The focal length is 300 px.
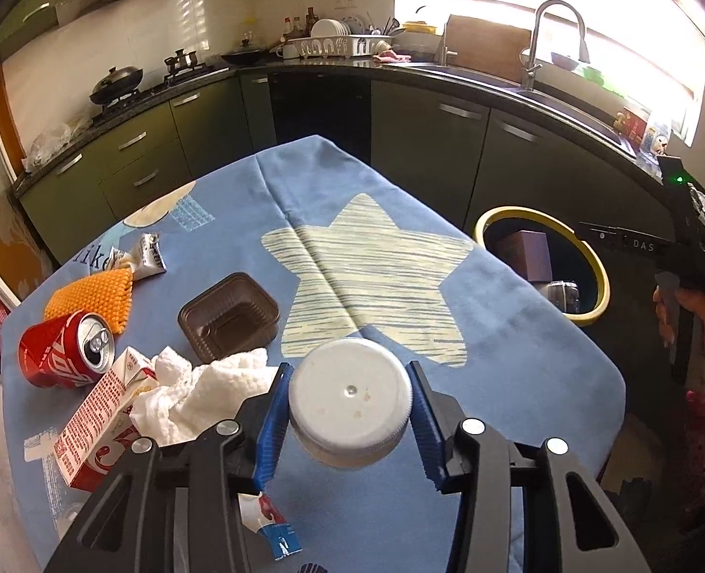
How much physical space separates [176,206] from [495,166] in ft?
2.455

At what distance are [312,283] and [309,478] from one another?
159 millimetres

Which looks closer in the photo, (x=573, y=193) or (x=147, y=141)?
(x=573, y=193)

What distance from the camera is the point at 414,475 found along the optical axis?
154mm

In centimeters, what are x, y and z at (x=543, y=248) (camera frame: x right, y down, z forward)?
(29.2, -6.1, 38.2)

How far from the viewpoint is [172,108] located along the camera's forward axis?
1020 mm

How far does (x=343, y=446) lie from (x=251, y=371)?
85 millimetres

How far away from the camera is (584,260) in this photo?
14.60 inches

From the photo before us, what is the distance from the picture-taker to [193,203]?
33.3 centimetres

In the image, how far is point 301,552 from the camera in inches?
4.76

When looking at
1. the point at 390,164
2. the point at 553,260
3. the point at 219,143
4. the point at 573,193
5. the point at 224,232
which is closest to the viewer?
the point at 224,232

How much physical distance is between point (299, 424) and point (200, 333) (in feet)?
0.546

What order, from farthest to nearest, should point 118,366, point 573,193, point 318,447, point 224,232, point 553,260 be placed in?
point 573,193 > point 553,260 > point 224,232 > point 118,366 > point 318,447

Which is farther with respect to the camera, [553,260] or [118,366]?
[553,260]

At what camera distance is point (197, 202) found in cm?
33.5

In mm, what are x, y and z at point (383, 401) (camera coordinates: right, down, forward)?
(10, 36, 88)

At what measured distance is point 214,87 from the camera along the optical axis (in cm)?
110.9

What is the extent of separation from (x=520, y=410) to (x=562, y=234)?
0.372 m

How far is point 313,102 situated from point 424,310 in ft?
3.557

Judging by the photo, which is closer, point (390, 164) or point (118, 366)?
point (118, 366)

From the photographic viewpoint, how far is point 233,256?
28.3 cm

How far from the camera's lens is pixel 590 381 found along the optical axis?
185mm

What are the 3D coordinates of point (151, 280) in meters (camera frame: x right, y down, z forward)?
(-0.216, -0.010, 0.265)
